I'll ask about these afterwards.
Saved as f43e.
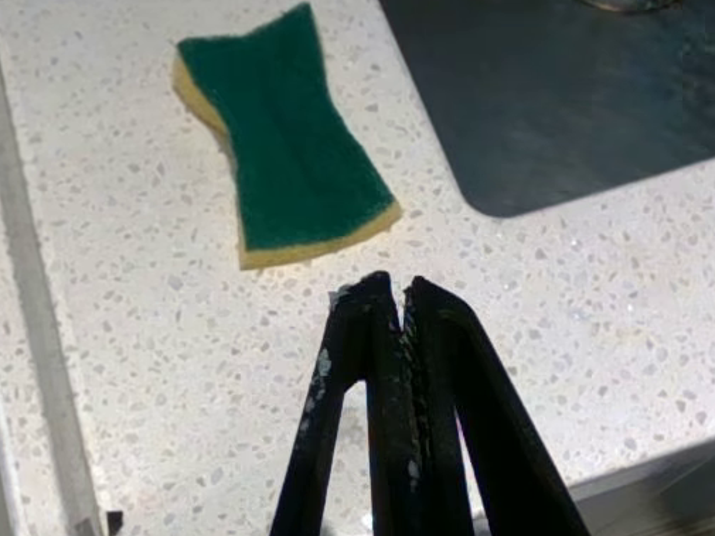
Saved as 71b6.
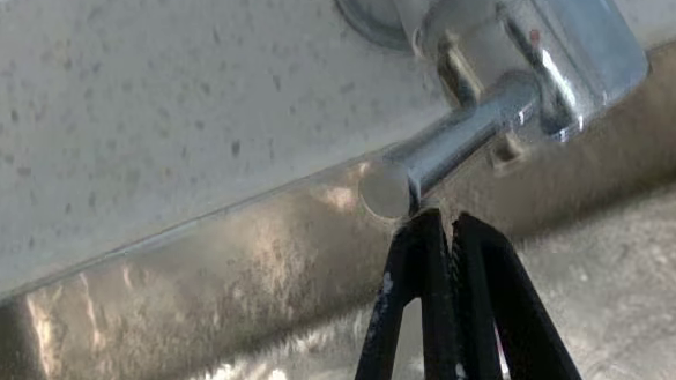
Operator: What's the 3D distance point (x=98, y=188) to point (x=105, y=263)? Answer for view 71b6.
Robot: 23 millimetres
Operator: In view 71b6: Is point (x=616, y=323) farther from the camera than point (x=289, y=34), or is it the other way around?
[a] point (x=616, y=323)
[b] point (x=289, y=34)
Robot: [a] point (x=616, y=323)
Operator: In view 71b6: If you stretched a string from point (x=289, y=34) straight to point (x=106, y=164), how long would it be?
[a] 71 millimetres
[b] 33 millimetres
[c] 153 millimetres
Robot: [a] 71 millimetres
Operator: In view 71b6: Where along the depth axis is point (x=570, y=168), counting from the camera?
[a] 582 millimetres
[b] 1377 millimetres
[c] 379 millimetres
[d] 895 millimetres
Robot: [c] 379 millimetres
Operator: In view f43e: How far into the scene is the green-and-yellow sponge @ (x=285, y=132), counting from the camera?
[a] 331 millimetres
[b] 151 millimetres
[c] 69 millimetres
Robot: [a] 331 millimetres
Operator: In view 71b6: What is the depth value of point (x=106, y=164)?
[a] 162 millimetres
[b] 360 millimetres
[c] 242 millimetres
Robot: [c] 242 millimetres
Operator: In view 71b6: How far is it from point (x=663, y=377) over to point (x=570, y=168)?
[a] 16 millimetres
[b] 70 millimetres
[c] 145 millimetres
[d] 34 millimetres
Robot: [c] 145 millimetres
